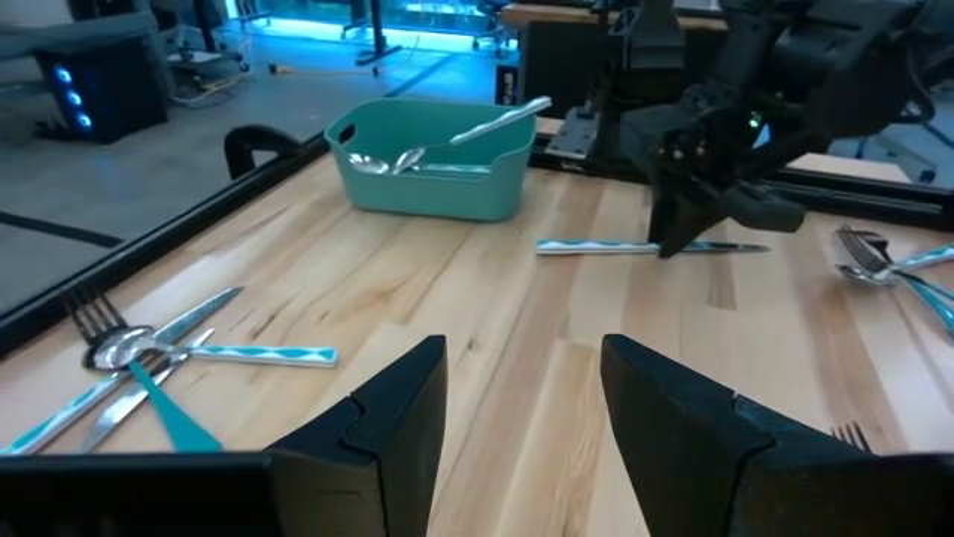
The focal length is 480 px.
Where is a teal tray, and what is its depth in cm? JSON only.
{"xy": [392, 126], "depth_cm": 55.6}
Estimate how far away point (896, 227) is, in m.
0.497
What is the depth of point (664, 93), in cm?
51.5
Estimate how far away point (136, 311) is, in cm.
36.9
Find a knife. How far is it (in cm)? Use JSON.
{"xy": [51, 425], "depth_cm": 27.7}
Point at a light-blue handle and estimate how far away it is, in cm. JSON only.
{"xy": [190, 437], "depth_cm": 27.9}
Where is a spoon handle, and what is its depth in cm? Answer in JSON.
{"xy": [541, 103], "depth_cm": 51.4}
